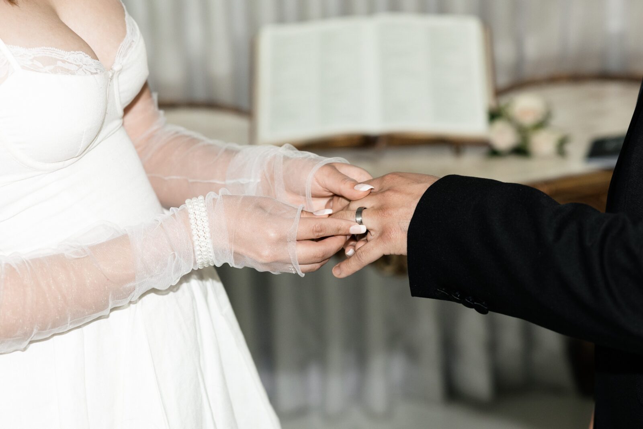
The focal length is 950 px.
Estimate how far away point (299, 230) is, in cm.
99.7
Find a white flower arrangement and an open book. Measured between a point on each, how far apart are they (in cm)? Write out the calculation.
White flower arrangement: pixel (525, 128), depth ≈ 169.0 cm
Open book: pixel (373, 79), depth ≈ 170.8 cm
Difference across the image ≈ 28.3 cm
Depth difference = 170.8 − 169.0 = 1.8 cm
Straight-line distance = √(difference across the image² + depth difference²) = √(28.3² + 1.8²) = 28.4 cm
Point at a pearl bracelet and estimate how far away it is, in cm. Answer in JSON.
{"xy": [201, 232], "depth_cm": 98.0}
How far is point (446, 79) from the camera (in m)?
1.721
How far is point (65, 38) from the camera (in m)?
0.967
